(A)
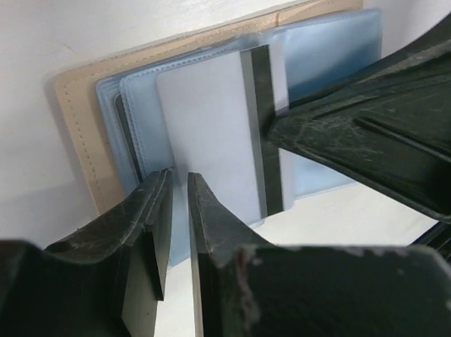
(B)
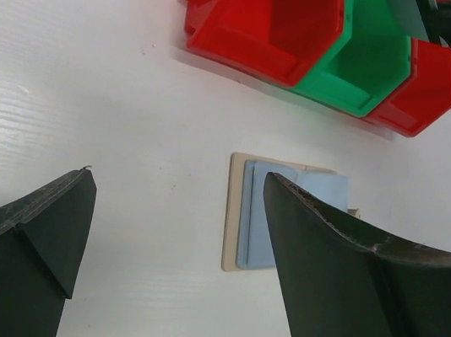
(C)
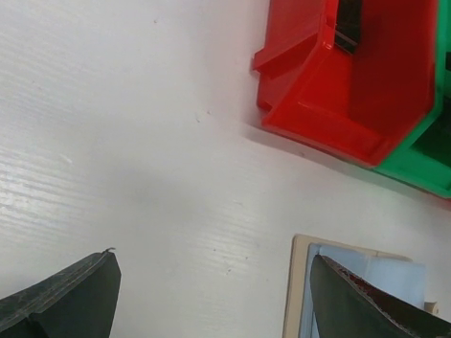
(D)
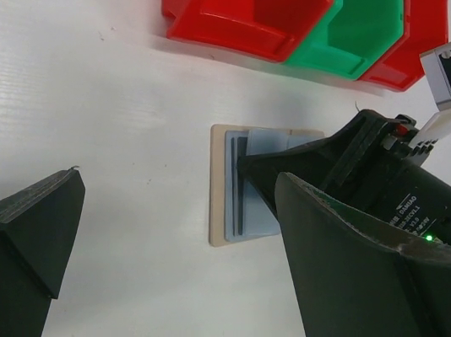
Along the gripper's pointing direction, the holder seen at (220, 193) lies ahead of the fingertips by 8 cm.
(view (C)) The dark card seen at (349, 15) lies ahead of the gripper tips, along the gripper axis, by 29 cm.
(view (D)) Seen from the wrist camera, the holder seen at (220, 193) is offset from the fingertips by 3 cm to the right.
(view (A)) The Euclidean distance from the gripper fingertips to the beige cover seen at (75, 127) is 5 cm.
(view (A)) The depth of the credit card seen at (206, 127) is 16 cm.
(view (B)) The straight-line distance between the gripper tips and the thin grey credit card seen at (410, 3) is 31 cm.
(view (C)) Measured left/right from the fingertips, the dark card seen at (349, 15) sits 11 cm to the right.
